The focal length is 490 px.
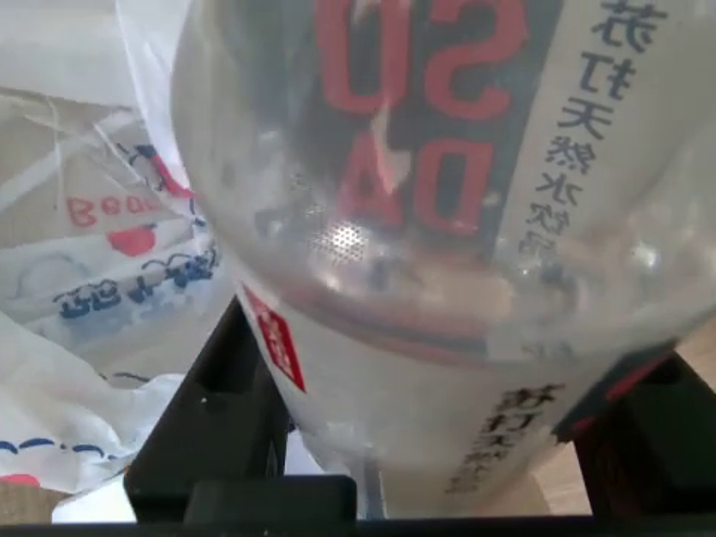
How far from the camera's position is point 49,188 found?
0.856 feet

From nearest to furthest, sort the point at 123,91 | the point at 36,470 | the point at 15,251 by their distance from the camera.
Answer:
the point at 36,470 → the point at 15,251 → the point at 123,91

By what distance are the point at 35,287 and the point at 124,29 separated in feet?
0.496

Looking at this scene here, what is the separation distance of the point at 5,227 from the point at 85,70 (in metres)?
0.105

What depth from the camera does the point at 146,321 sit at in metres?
0.262

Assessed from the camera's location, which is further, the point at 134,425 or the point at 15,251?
the point at 15,251

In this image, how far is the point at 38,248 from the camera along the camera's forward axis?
243 millimetres

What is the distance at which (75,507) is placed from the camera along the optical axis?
186mm

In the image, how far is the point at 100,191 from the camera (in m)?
0.285

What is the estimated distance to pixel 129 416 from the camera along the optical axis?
0.630ft

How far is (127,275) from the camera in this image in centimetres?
27.1

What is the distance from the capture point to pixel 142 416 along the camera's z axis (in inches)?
7.57

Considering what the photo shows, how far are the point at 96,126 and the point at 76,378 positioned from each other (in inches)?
6.76

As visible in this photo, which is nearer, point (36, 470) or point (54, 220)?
point (36, 470)

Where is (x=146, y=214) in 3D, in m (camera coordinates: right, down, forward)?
(-0.128, -0.033, 0.300)

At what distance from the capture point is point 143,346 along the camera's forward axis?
25.2cm

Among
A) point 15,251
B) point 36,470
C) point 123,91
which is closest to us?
point 36,470

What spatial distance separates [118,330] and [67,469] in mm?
86

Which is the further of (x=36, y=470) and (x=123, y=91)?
(x=123, y=91)

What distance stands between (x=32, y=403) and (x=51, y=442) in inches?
0.59

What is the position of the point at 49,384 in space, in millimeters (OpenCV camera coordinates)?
(-114, 43, 183)

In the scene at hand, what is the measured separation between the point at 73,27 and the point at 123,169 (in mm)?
79

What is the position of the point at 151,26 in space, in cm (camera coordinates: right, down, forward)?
(-11.8, -13.9, 28.0)
